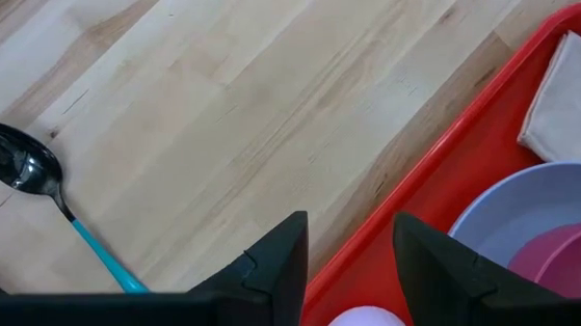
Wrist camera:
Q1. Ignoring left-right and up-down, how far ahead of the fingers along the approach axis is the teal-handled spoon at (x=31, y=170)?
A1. 0.14 m from the fingertips.

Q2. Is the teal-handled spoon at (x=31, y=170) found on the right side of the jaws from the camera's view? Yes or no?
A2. No.

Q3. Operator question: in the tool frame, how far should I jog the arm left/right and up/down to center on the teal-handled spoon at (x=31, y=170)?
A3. It's 0.23 m to the left and 0.03 m down in the gripper's frame.

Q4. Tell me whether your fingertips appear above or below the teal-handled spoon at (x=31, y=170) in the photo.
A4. In the photo, the fingertips are below the teal-handled spoon at (x=31, y=170).

